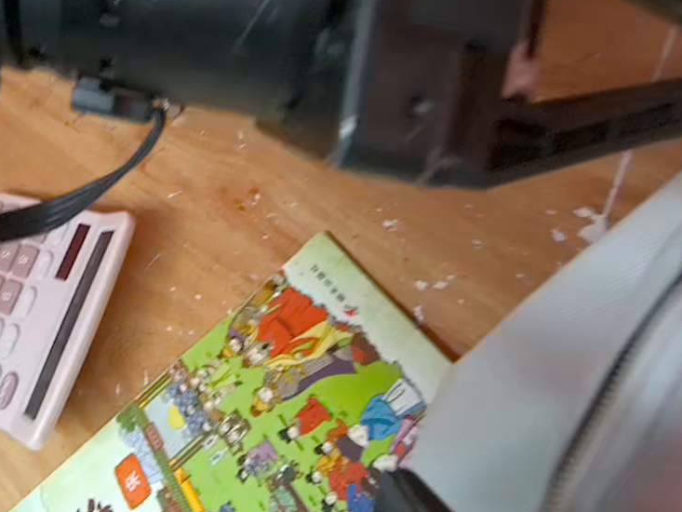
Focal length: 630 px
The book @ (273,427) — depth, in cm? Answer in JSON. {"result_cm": 30.7}
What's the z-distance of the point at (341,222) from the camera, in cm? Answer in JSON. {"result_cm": 34.7}
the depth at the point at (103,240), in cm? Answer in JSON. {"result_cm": 32.3}
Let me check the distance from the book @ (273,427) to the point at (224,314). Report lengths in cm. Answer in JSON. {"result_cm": 6.1}
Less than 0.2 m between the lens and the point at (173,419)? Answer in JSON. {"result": false}
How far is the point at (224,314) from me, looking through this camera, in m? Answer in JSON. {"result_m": 0.339}
